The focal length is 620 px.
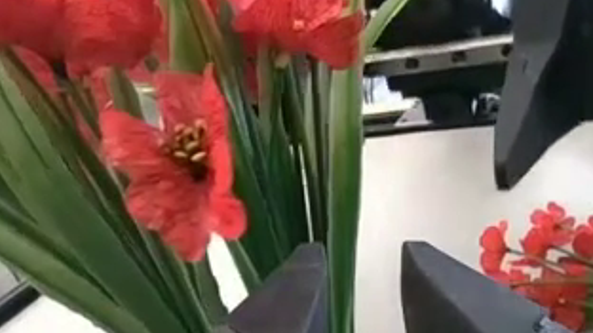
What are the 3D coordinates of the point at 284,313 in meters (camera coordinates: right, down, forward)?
(-0.001, 0.018, 0.075)

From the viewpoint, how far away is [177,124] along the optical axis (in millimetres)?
124

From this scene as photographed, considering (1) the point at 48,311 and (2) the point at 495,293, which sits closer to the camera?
(2) the point at 495,293

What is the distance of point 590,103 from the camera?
24.1cm

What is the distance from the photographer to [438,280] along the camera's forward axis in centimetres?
8.5

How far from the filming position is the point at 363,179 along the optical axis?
701 millimetres

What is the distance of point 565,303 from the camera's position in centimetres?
38.4

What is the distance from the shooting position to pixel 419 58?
0.849 ft

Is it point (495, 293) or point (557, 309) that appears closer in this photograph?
point (495, 293)

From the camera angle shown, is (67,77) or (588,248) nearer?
(67,77)

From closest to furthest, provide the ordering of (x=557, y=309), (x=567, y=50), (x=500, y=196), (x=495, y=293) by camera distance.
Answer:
(x=495, y=293) → (x=567, y=50) → (x=557, y=309) → (x=500, y=196)

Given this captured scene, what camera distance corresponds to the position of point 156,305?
13.5 centimetres

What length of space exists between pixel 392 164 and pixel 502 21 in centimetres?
47.0

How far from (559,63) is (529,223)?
0.328m

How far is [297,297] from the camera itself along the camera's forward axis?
0.079m

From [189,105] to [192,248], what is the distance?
2.9 centimetres

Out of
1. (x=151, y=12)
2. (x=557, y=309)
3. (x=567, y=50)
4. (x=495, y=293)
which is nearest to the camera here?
(x=495, y=293)

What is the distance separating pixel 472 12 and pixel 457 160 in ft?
1.456

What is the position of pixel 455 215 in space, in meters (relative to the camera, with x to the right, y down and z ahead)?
(0.146, 0.046, 0.566)

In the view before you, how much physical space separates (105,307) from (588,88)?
7.67 inches

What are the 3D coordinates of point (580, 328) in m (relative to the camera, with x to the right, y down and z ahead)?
(0.179, 0.102, 0.384)

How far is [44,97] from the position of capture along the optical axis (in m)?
0.131

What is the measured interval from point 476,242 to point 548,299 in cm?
12.9
